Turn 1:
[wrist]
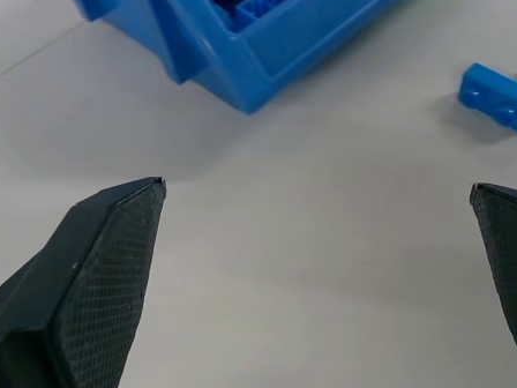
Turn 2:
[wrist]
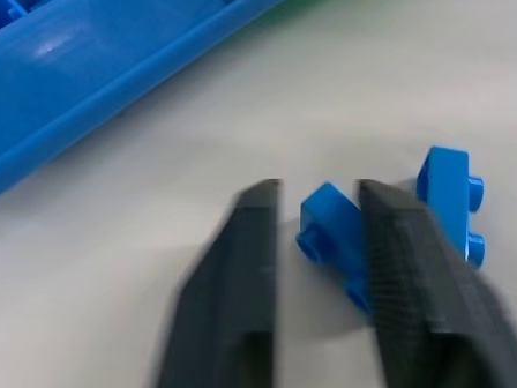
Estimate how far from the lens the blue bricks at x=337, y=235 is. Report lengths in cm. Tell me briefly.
Depth: 9.8 centimetres.

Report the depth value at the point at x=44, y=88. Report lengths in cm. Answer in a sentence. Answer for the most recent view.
The point at x=44, y=88 sits about 10.0 centimetres away.

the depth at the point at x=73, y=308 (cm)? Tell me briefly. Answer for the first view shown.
Looks like 6.3 centimetres.

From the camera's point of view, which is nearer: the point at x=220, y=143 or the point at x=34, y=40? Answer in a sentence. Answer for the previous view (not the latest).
It looks like the point at x=220, y=143 is nearer.

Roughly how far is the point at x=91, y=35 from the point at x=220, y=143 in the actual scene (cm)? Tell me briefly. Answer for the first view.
Close to 14.2 centimetres.

